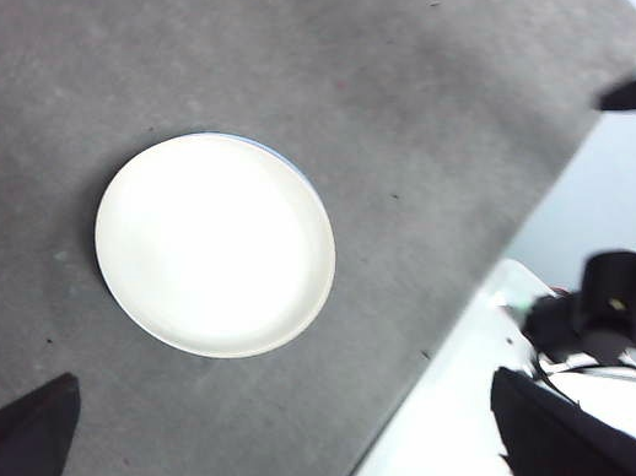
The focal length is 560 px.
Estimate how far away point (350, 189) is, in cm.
56.4
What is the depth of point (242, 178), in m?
0.52
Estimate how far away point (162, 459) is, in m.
0.43
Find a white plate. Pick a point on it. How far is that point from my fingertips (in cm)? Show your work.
Where the fingertips would meet: at (292, 385), depth ~ 12.3 cm
White plate: at (214, 243), depth ~ 49.4 cm
Ahead = object depth - fingertip depth = 49.4 - 12.3 = 37.1 cm
Right of the fingertips ~ -6.6 cm
Down from the fingertips ~ -3.7 cm
Total distance = sqrt(ahead**2 + right**2 + down**2) = sqrt(37.1**2 + (-6.6)**2 + (-3.7)**2) = 37.9 cm
